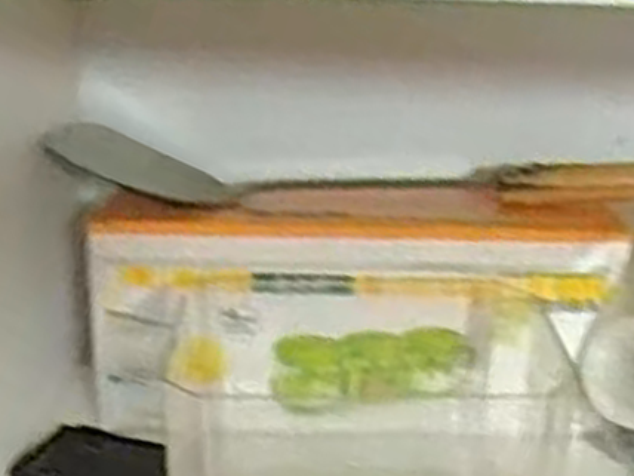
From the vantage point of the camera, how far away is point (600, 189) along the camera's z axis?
1.959ft

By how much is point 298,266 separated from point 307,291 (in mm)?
19

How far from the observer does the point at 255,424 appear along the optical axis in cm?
56.3

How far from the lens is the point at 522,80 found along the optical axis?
797 millimetres

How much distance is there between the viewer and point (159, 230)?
56.9 cm

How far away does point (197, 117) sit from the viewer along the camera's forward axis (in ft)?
2.383

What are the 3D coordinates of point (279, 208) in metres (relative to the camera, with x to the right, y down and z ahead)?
(-0.020, -0.016, 0.599)

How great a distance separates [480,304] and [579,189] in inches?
3.48

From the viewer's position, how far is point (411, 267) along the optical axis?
1.842ft

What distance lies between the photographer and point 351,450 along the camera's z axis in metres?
0.559

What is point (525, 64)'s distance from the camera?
797 millimetres

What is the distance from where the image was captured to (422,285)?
1.842 ft

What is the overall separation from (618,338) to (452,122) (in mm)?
265

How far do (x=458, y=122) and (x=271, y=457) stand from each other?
1.068 feet

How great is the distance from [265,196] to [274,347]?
0.272 ft

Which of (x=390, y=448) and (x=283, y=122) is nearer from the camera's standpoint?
(x=390, y=448)

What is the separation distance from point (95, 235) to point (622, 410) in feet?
0.917

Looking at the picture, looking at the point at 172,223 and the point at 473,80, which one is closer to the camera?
the point at 172,223

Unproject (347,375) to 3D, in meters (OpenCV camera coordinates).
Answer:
(0.016, 0.072, 0.583)

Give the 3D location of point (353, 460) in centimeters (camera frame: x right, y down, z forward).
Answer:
(1.8, 11.1, 55.5)

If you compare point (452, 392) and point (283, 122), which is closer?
point (452, 392)
